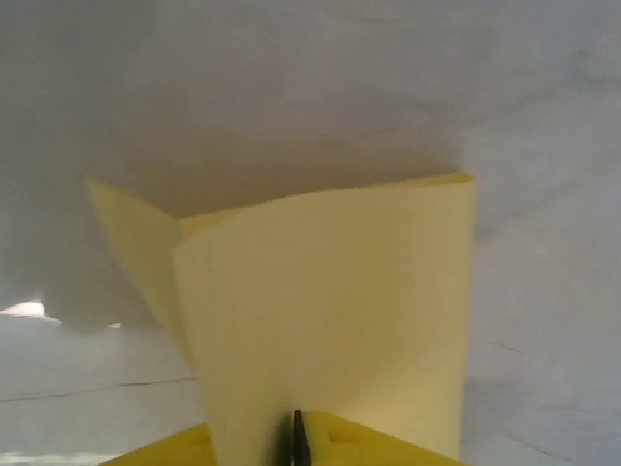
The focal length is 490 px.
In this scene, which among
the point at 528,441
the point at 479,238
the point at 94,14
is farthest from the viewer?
the point at 528,441

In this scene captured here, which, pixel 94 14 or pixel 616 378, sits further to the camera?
pixel 616 378

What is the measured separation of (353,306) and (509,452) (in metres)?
0.12

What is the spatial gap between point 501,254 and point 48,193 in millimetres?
116

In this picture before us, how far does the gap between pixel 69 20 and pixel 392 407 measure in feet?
0.41

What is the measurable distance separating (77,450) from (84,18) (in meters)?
0.09

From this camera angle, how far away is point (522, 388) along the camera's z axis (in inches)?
7.05

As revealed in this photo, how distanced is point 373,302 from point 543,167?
58mm

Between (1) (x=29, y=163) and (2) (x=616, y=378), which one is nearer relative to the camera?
(1) (x=29, y=163)

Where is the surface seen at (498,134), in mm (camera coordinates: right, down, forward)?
(45, -23, 122)

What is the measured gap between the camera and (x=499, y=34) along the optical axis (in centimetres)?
11.0

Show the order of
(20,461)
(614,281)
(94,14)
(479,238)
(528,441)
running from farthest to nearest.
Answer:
(528,441)
(614,281)
(479,238)
(20,461)
(94,14)

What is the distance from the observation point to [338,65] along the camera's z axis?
0.320 feet

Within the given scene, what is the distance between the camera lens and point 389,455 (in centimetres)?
7.1

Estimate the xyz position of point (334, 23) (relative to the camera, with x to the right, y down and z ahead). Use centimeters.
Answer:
(0.4, -3.9, 9.4)

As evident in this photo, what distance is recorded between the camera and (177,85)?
8.6 centimetres

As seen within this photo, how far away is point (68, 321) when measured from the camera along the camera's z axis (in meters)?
0.10

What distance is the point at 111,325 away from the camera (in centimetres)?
10.0

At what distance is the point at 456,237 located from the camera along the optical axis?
12.9 cm

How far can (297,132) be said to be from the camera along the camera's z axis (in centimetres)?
10.0

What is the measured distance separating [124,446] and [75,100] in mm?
83

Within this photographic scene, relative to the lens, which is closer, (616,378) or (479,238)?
(479,238)

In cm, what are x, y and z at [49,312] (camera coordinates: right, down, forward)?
(-5.2, 1.6, 9.3)
